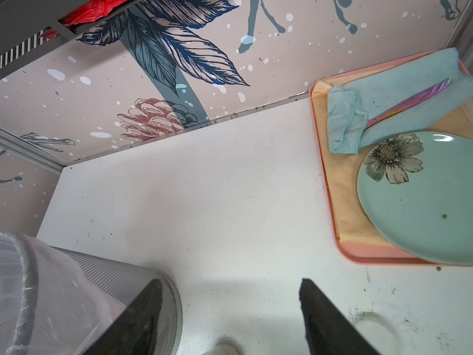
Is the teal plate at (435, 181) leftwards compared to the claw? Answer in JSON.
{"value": false}
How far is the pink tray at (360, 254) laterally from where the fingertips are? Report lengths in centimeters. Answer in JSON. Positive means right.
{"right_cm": 20.8}
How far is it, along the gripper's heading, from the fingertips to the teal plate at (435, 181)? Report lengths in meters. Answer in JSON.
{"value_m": 0.216}
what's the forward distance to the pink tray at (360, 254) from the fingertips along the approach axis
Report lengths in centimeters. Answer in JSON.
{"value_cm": 17.0}
